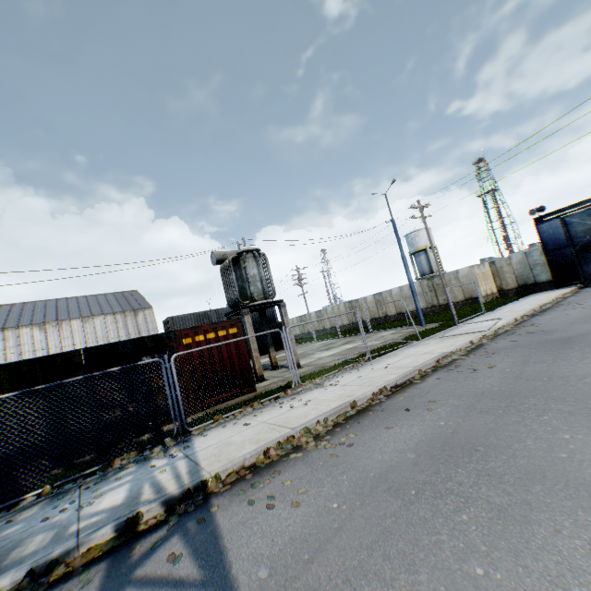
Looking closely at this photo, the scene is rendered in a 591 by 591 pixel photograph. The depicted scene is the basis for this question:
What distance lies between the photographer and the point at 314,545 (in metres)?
3.17

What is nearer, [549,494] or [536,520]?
[536,520]

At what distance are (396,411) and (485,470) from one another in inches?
109

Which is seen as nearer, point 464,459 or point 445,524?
point 445,524

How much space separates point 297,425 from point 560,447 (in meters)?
4.41

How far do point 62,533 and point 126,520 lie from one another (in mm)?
979

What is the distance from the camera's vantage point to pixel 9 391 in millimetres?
7773

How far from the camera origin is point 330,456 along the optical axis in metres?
5.10

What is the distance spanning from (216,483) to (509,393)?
19.1 feet

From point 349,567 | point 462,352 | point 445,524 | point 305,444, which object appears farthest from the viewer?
point 462,352

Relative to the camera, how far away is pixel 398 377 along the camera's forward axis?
848 cm

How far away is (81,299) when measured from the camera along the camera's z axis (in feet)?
176

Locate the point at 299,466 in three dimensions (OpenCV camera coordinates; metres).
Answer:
(0.07, 2.90, 5.01)

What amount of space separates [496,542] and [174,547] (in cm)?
362

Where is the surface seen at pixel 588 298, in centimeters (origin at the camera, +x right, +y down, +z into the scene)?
(1564, 17, 1577)

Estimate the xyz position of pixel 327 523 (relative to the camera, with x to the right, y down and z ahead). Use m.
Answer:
(0.37, 2.66, 3.46)

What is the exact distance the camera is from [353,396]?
766 centimetres

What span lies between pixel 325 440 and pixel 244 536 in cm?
252

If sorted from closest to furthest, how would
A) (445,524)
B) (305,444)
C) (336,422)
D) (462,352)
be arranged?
(445,524) < (305,444) < (336,422) < (462,352)

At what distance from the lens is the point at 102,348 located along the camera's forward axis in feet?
29.8

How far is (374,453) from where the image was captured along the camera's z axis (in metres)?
4.82

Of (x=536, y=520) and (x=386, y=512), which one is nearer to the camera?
(x=536, y=520)

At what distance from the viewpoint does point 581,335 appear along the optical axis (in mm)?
8844
